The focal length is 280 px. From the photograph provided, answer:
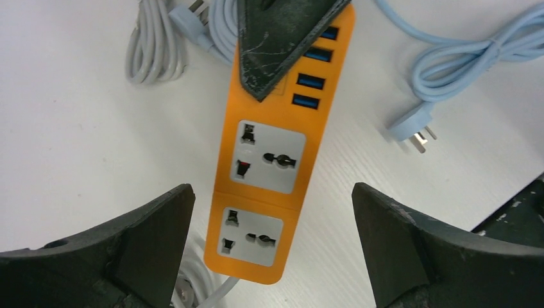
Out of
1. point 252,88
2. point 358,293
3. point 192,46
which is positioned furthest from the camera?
point 192,46

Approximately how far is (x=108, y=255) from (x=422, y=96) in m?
0.279

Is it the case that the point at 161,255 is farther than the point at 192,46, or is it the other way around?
the point at 192,46

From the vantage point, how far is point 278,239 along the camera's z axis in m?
0.154

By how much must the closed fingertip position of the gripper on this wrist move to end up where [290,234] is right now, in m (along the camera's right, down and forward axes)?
(0.010, 0.025, 0.003)

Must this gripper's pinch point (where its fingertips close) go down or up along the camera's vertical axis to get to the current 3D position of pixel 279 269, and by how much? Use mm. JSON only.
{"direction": "down", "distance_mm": 48}

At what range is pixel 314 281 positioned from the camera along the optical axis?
269 millimetres

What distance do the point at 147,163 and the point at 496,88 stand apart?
36.0 centimetres

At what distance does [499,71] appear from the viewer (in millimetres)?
277

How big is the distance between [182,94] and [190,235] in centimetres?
14.3

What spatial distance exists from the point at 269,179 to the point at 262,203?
0.014 meters

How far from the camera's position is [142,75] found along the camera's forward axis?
0.257 metres

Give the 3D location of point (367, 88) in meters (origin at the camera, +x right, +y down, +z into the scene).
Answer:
(0.092, -0.067, 0.279)

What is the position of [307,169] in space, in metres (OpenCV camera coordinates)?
(0.016, 0.007, 0.139)

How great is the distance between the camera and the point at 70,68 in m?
0.289

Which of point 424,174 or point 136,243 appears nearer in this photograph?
point 136,243

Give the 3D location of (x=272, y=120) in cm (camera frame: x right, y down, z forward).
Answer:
(-0.2, -1.7, 13.2)

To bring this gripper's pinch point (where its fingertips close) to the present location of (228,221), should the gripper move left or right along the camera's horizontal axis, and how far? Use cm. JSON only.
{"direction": "left", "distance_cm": 2.4}

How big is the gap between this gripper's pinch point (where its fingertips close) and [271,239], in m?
0.030

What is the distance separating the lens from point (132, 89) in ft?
0.938

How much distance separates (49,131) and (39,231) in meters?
0.102

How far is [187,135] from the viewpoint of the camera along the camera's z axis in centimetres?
28.1

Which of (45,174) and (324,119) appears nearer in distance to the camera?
(324,119)

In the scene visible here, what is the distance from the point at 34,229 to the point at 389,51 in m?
0.403

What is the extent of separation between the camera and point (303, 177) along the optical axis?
14.1 centimetres

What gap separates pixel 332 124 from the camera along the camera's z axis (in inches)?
10.94

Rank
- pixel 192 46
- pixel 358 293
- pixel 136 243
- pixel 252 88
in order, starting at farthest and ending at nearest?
1. pixel 192 46
2. pixel 358 293
3. pixel 252 88
4. pixel 136 243
